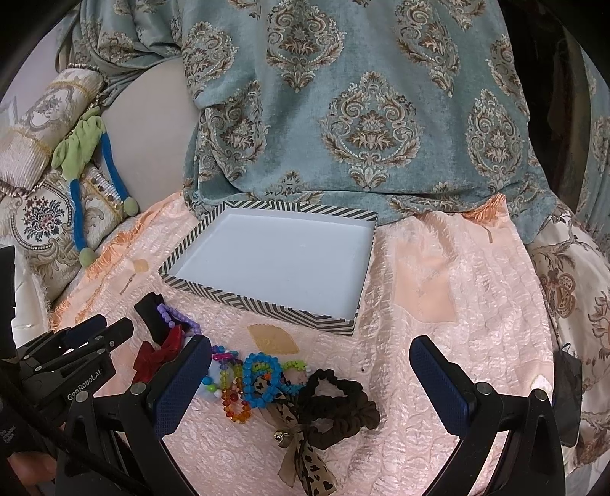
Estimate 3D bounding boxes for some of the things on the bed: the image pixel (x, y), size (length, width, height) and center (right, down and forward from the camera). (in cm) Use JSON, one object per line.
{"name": "black scrunchie", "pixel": [353, 411], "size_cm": [7.4, 7.2, 3.0], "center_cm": [2.8, 15.1, 18.8]}
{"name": "orange beaded bracelet", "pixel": [231, 393], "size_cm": [6.3, 2.8, 3.0], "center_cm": [-7.5, 15.1, 20.6]}

